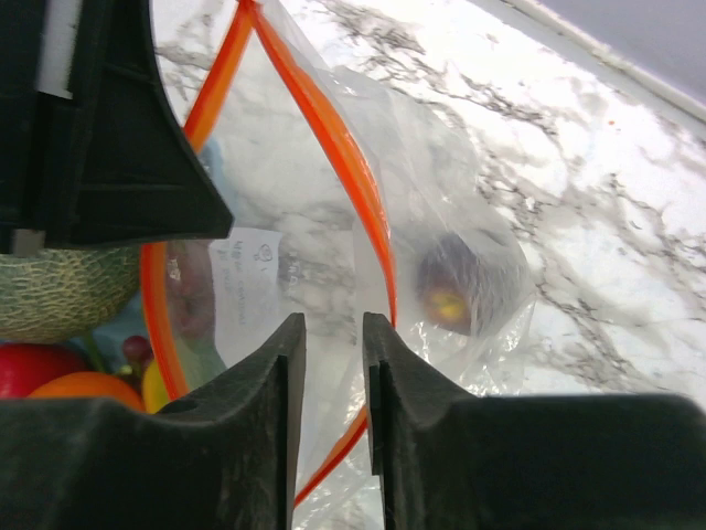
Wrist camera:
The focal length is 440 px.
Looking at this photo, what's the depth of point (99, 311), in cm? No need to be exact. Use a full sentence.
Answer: From the lens, point (99, 311) is about 29 centimetres away.
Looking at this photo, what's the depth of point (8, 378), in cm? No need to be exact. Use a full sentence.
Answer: From the lens, point (8, 378) is about 28 centimetres away.
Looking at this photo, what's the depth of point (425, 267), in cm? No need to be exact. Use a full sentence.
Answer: From the lens, point (425, 267) is about 36 centimetres away.
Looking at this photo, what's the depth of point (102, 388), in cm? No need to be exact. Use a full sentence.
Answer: From the lens, point (102, 388) is about 26 centimetres away.
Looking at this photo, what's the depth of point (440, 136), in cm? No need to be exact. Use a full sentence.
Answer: From the lens, point (440, 136) is about 39 centimetres away.
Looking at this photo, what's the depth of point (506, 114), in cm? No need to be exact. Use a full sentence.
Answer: From the lens, point (506, 114) is about 39 centimetres away.
